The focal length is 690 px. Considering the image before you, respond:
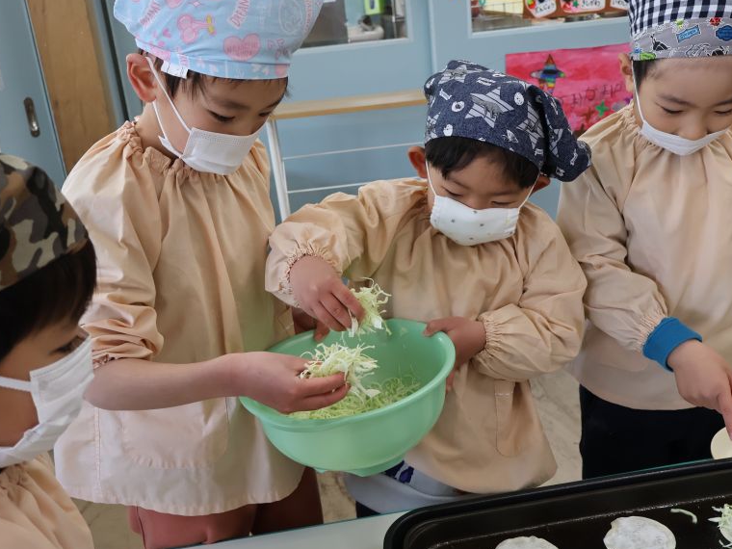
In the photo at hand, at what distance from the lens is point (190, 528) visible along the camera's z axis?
1.16m

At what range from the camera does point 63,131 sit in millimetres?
2666

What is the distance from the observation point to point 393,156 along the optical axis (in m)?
3.10

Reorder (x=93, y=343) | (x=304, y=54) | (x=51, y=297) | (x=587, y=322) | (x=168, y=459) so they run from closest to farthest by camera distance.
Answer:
(x=51, y=297) < (x=93, y=343) < (x=168, y=459) < (x=587, y=322) < (x=304, y=54)

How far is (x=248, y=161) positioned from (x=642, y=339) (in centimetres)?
73

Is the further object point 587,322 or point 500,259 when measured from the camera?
point 587,322

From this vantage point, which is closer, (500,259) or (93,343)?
(93,343)

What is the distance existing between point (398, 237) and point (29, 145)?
1.95 metres

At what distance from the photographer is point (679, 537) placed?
3.05 feet

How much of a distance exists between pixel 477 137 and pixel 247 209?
38cm

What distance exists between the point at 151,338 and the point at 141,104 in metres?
2.28

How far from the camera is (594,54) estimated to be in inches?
117

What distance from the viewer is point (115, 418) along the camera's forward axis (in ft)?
3.47

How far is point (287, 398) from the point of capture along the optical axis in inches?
33.1

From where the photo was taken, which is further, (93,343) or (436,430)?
(436,430)

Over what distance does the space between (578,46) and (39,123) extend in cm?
222

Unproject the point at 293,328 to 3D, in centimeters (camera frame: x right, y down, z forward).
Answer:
(-13, 10, 122)

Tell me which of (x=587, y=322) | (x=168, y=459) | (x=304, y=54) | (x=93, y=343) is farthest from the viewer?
(x=304, y=54)

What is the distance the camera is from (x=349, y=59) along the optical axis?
294 centimetres

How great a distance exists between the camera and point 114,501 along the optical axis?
107cm

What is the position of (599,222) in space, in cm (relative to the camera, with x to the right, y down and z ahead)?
(42, -9, 123)

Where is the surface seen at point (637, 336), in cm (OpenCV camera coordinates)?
(47, 11, 117)

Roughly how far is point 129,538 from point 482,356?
1.59m
